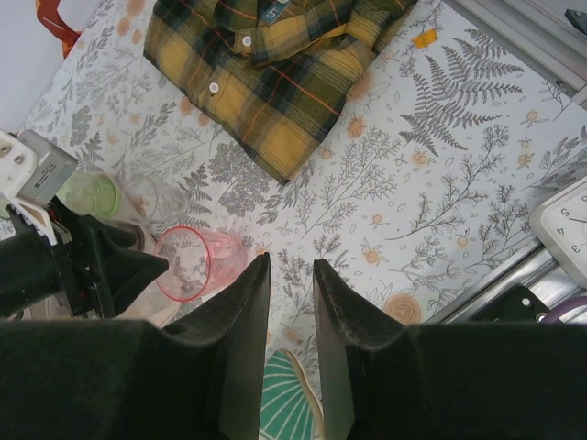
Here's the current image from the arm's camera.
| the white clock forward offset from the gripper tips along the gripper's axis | 0.114 m |
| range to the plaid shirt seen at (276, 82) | 0.421 m |
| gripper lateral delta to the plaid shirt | 0.022 m to the left |
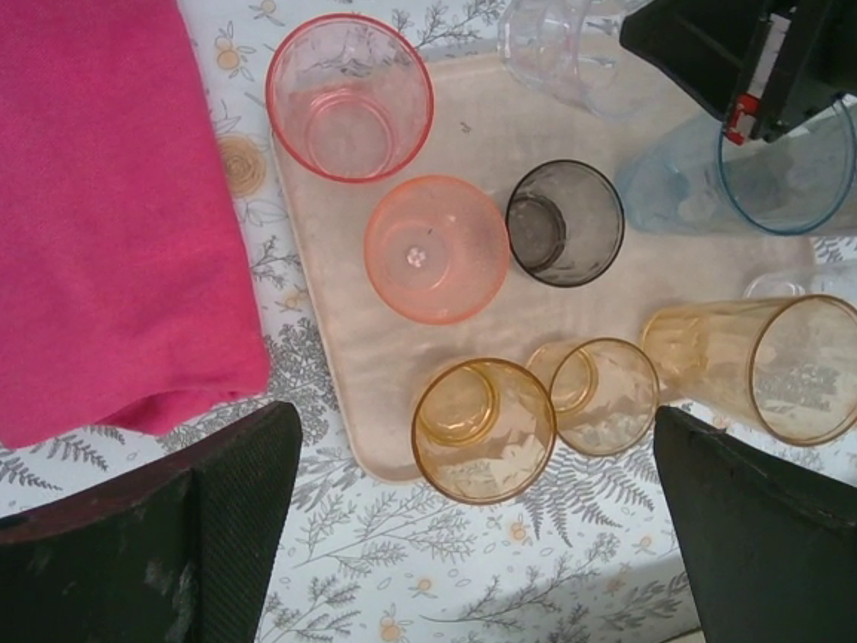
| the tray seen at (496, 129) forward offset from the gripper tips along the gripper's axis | 0.289 m |
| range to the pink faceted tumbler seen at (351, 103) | 0.373 m |
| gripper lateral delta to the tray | 0.014 m to the right |
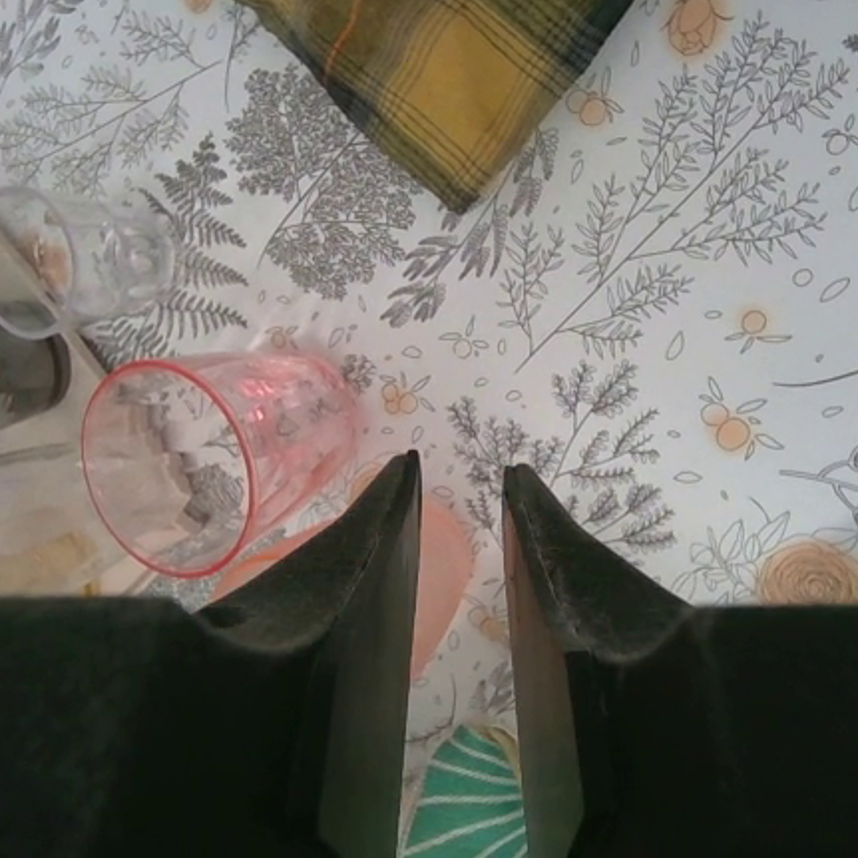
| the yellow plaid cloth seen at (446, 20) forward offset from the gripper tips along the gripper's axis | 0.198 m |
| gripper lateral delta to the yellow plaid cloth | 0.008 m to the left |
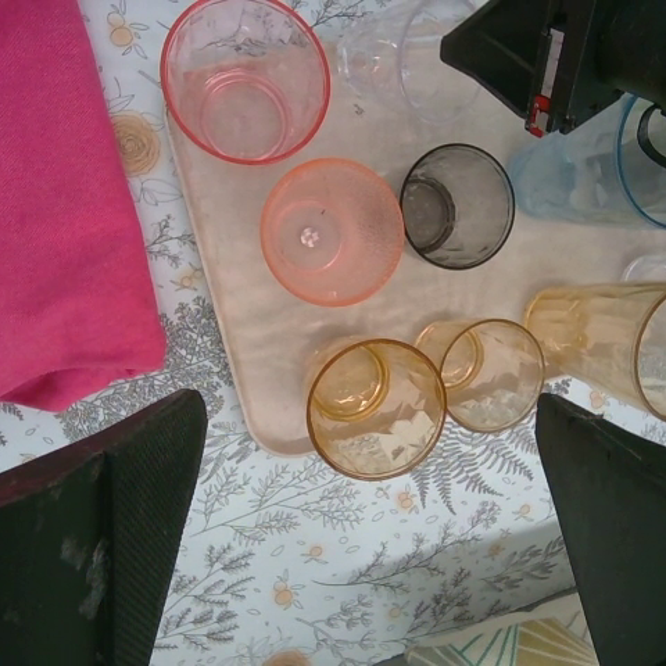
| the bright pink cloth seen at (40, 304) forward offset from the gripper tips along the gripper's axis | 0.125 m |
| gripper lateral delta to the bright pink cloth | 0.185 m to the left |
